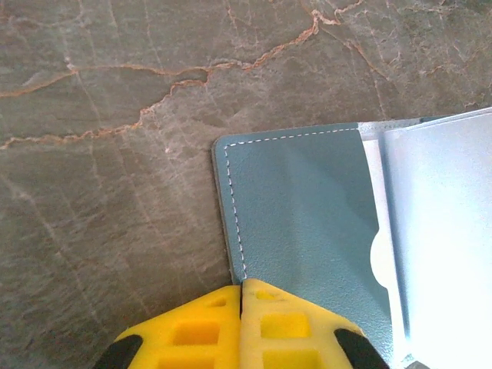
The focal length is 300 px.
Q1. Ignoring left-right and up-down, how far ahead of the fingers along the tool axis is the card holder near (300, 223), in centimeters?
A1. 2cm more.

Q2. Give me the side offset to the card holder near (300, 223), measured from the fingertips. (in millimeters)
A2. 18mm right.

